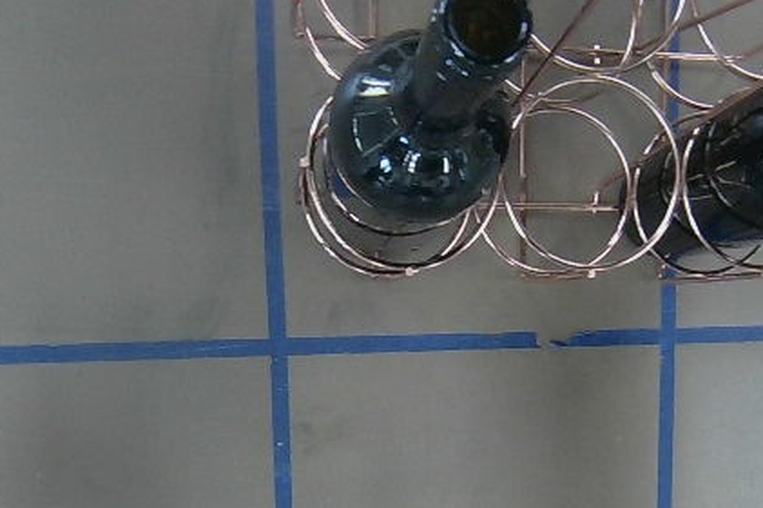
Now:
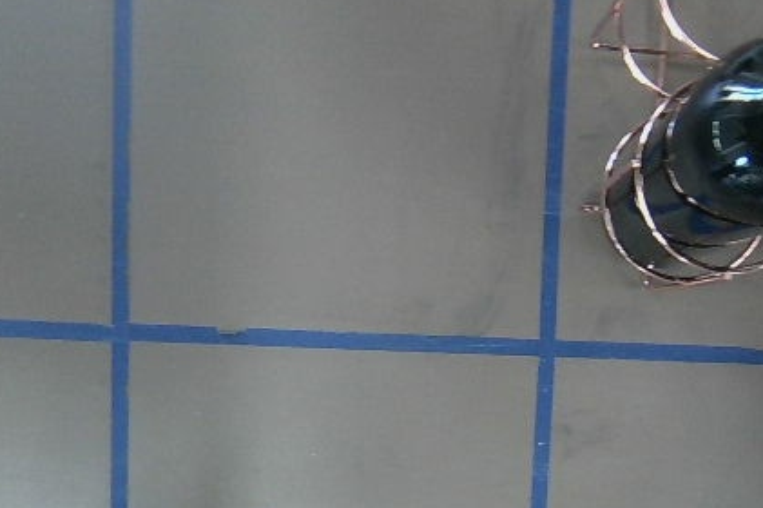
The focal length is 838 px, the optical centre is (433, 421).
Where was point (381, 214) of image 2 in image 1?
[87, 218]
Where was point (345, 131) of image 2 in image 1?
[38, 131]
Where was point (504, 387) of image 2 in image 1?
[237, 389]
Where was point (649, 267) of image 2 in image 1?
[374, 257]
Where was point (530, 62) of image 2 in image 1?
[232, 53]
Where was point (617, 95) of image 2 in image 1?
[326, 85]
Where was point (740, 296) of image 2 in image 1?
[468, 282]
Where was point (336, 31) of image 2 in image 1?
[18, 25]
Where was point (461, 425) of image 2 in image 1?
[195, 431]
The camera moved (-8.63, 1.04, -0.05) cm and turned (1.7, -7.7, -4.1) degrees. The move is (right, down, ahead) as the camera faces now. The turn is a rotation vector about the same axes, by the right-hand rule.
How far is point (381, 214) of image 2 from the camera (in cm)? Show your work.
In image 1: (87, 218)
Lens distortion: small
With the camera's turn undone = (87, 218) rotated by (-1.7, 7.7, 4.1) degrees = (228, 233)
Disparity in x = 228 - 381 = -153 px
Pixels from centre = 228 - 433 = -205 px
Depth = (focal length · move right - pixels from centre · move ahead) / disparity = (838 · (-8.63) - (-205) · (-0.05)) / (-153) = (-7231.94 - 10.25) / (-153) = -7242.19 / (-153) = 47.3 cm
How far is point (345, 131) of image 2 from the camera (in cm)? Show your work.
In image 1: (38, 131)
Lens distortion: small
With the camera's turn undone = (38, 131) rotated by (-1.7, 7.7, 4.1) degrees = (190, 150)
Disparity in x = 190 - 345 = -155 px
Pixels from centre = 190 - 433 = -243 px
Depth = (focal length · move right - pixels from centre · move ahead) / disparity = (838 · (-8.63) - (-243) · (-0.05)) / (-155) = (-7231.94 - 12.15) / (-155) = -7244.09 / (-155) = 46.7 cm
